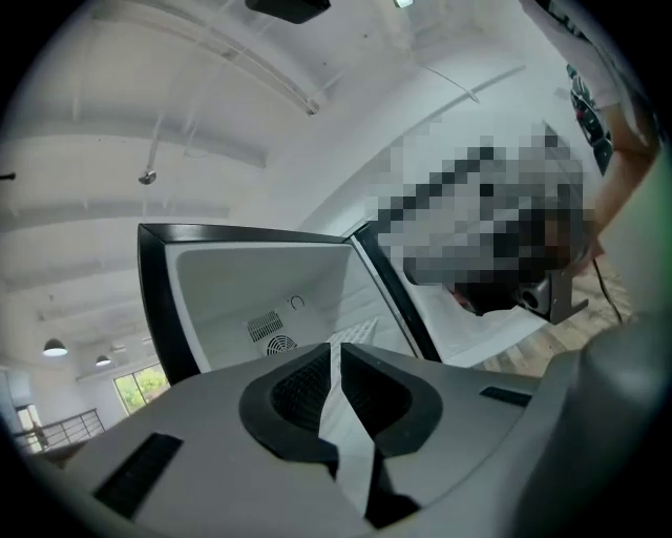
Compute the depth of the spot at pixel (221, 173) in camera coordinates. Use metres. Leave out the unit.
2.541

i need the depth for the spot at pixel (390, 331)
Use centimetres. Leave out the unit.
44.3

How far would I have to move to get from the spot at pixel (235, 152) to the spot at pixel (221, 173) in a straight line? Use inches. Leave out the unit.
21.6

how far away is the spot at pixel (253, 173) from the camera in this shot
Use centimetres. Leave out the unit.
305.1

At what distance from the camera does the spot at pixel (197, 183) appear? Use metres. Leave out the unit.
2.352

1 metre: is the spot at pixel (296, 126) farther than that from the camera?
Yes

